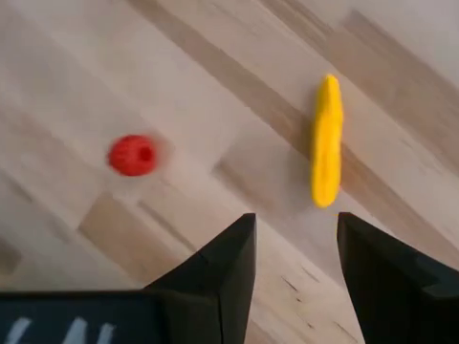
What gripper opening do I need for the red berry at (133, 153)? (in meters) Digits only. 0.025
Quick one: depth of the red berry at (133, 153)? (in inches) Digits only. 6.4
